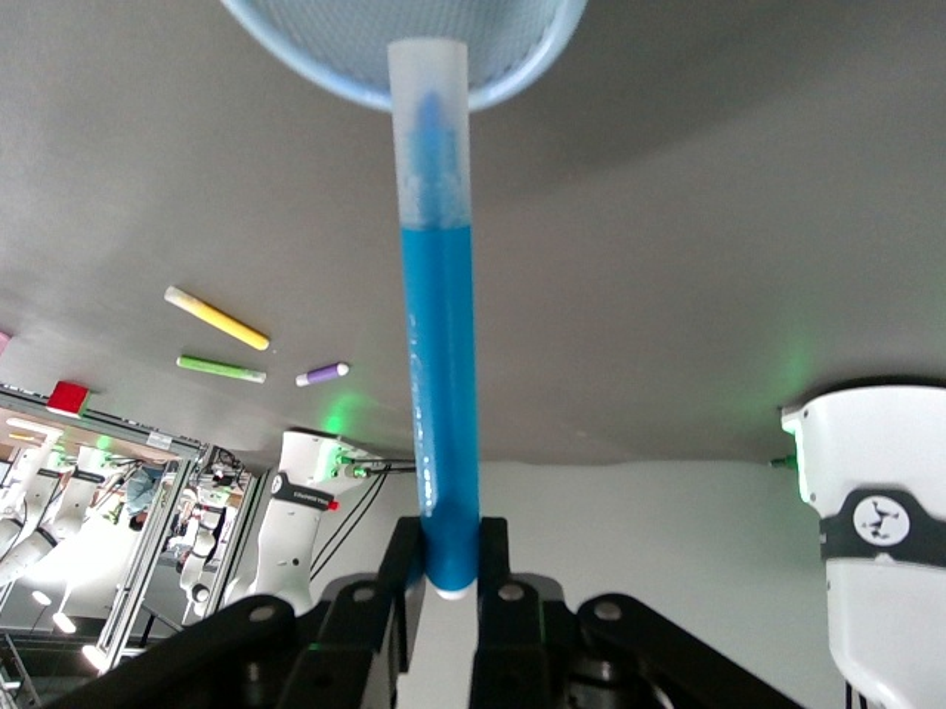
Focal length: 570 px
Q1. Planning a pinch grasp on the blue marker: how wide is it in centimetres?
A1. 1.7

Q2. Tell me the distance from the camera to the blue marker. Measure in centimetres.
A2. 12.7

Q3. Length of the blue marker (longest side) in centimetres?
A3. 14.0

